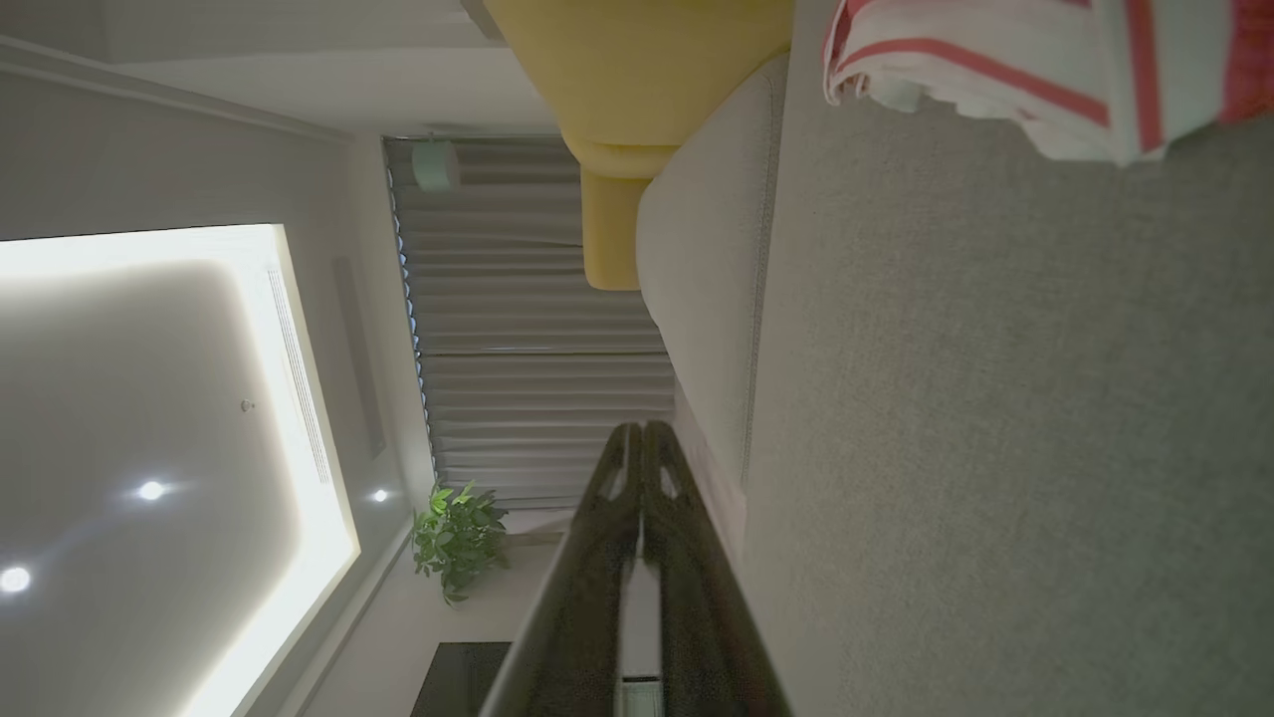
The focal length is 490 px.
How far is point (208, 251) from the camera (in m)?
2.216
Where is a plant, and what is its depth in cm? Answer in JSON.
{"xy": [458, 531], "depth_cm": 334.6}
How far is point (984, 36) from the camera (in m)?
0.107
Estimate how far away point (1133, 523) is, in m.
0.114
